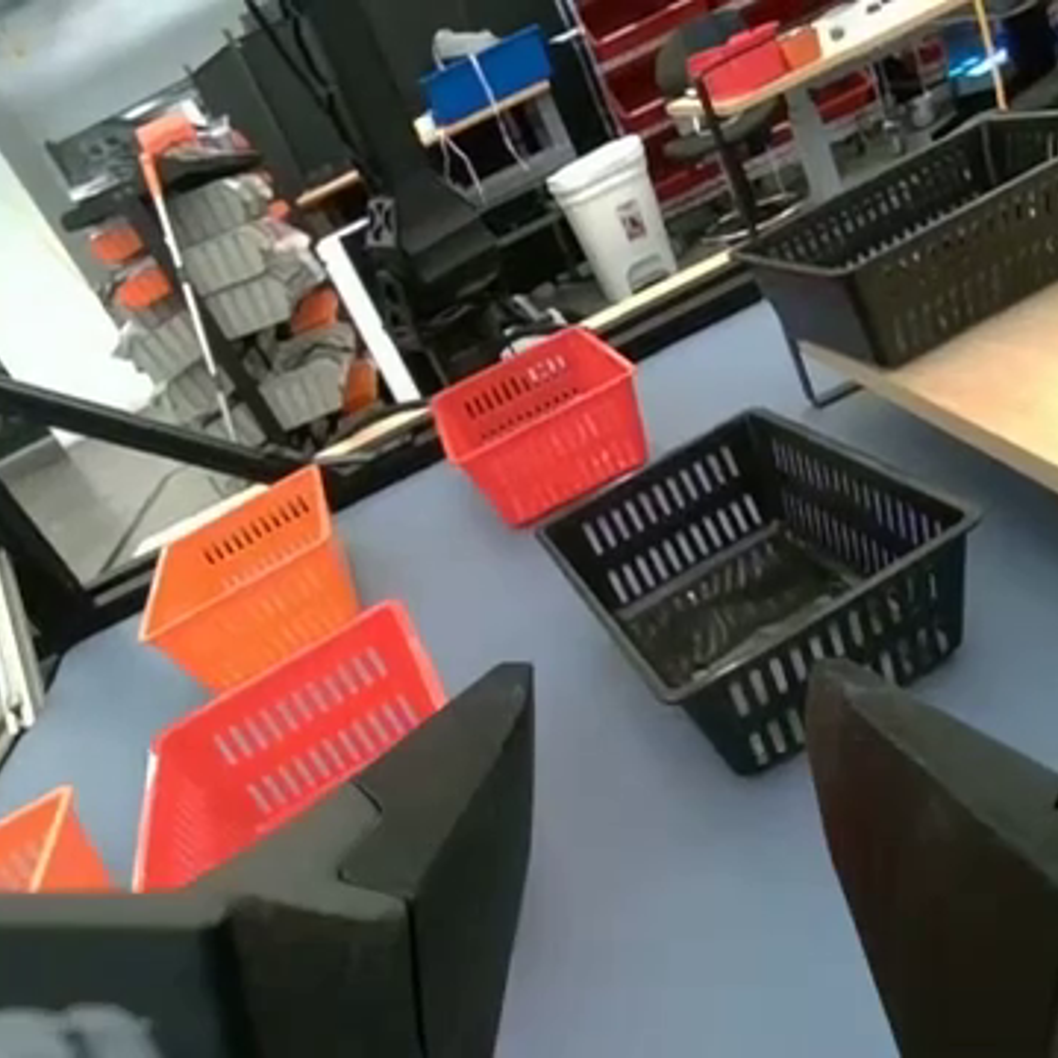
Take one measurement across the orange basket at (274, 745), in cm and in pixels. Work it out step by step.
Actual size ≈ 12.2 cm
Edges: (141, 828), (423, 659)
Size in the image = √((423 − 141)² + (828 − 659)²) = 329 px
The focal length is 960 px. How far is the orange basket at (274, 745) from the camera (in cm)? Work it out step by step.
Depth = focal length × actual size / size in the image = 960 × 12.2 / 329 = 35.6 cm
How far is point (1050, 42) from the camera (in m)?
3.42
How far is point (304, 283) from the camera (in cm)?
272.3
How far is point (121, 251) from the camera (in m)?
2.43
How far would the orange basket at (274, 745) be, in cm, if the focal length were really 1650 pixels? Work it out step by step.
Depth = focal length × actual size / size in the image = 1650 × 12.2 / 329 = 61.2 cm
